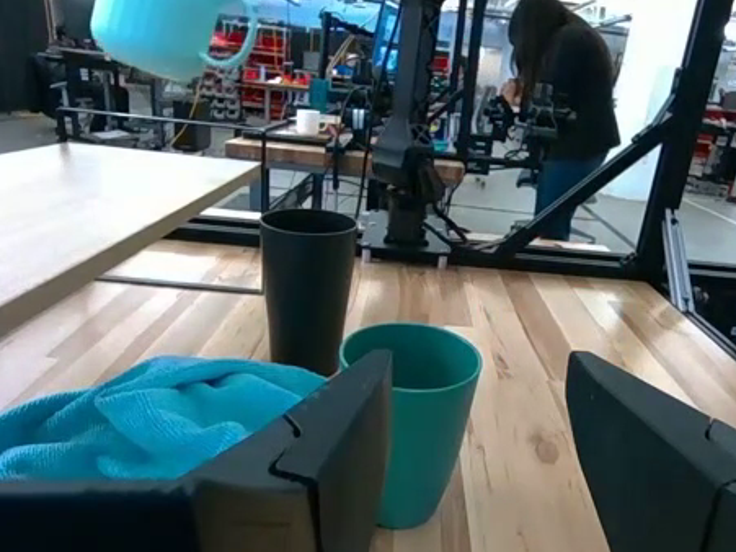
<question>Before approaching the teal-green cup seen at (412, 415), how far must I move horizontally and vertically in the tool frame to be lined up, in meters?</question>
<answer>0.025 meters left, 0.097 meters down</answer>
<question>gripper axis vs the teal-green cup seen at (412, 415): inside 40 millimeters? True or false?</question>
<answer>false</answer>
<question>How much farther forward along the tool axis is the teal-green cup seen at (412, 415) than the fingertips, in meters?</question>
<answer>roughly 0.132 meters</answer>
